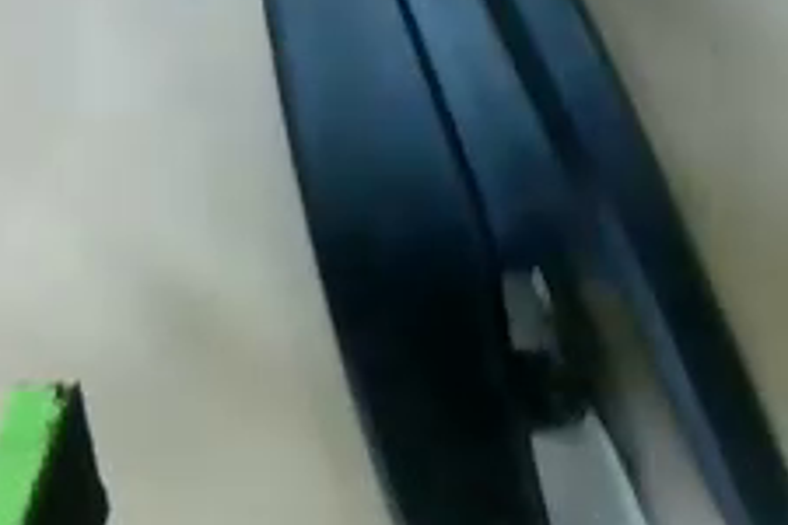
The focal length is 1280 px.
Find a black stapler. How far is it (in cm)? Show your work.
Position in the image: (481, 180)
Opposite edges: (340, 353), (681, 226)
Size in the image = √((681 − 340)² + (353 − 226)²) = 364 px
Real size ≈ 4.4 cm
Distance from the camera = focal length × real size ÷ size in the image = 1280 × 4.4 ÷ 364 = 15.5 cm
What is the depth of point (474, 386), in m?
0.152
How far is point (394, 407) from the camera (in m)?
0.154
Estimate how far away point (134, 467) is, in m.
0.187
